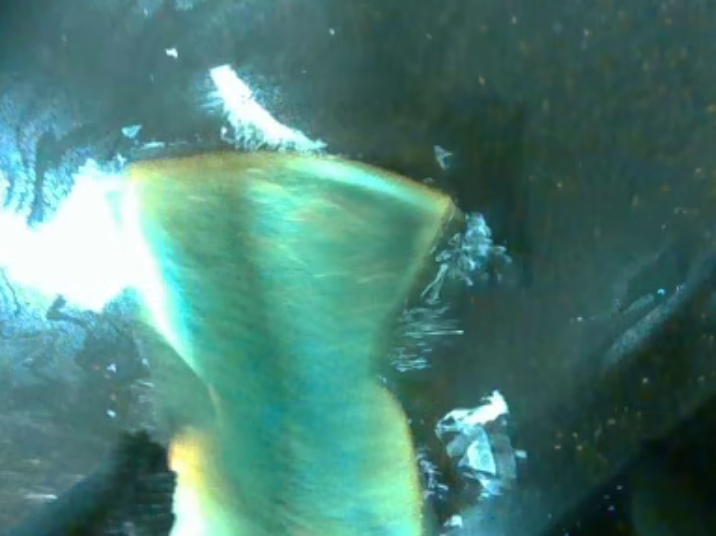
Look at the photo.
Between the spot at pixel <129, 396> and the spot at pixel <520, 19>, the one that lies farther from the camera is the spot at pixel <129, 396>.
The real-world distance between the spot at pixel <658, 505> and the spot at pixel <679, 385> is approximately 6.2 centimeters.
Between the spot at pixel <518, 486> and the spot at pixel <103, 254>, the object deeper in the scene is the spot at pixel <518, 486>.
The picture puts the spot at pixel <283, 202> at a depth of 10.4 centimeters.
